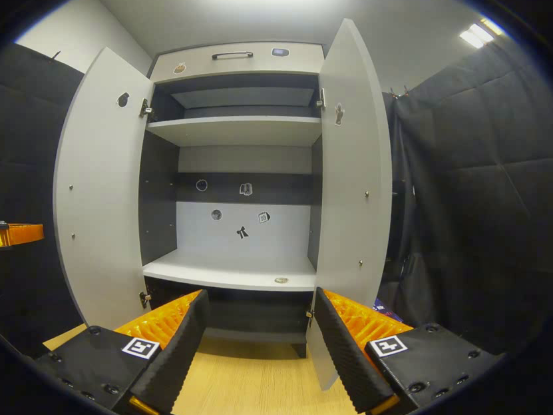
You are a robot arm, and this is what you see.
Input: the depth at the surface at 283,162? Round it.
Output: About 29in.
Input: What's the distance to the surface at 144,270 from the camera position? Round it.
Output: About 18in.
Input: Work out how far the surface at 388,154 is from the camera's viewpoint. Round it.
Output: About 8in.
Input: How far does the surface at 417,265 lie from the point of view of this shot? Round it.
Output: About 35in.
